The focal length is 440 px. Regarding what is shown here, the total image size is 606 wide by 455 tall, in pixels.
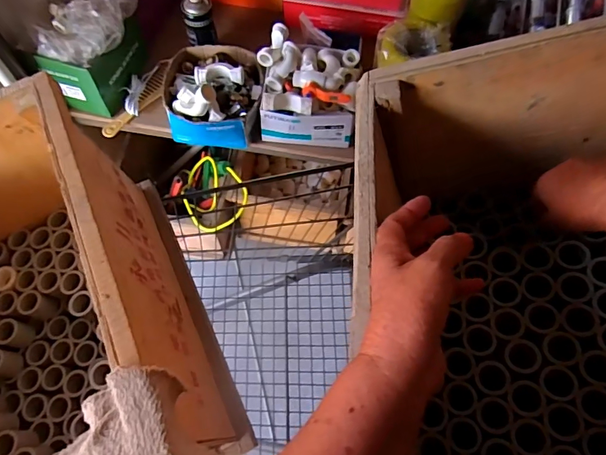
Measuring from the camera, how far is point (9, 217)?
25.64 inches

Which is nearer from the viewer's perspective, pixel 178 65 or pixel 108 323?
pixel 108 323

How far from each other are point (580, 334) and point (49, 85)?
1.907 feet

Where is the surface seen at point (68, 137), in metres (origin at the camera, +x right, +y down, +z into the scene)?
(-0.226, -0.087, 0.420)

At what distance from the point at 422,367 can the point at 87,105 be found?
0.993 metres

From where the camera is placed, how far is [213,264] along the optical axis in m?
0.959

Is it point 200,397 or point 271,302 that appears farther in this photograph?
point 271,302

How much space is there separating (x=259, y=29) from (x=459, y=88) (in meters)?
0.874

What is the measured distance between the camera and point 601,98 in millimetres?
407

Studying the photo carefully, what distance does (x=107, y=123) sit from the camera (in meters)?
0.988

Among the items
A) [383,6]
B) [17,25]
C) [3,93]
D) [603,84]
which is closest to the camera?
[603,84]

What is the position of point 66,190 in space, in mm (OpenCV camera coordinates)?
(-211, -33, 389)

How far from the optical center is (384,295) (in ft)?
0.856

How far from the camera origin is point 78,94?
37.79 inches

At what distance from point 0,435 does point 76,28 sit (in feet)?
2.441

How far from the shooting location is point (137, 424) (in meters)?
0.295

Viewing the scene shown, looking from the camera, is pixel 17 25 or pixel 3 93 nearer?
pixel 3 93

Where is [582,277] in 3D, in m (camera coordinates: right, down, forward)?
(0.278, 0.050, 0.434)

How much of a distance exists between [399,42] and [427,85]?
21.45 inches

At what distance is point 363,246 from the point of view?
325 millimetres

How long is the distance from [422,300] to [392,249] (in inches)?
1.99

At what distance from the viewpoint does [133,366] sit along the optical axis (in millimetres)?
310

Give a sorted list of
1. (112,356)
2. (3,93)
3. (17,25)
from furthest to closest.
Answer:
(17,25)
(3,93)
(112,356)
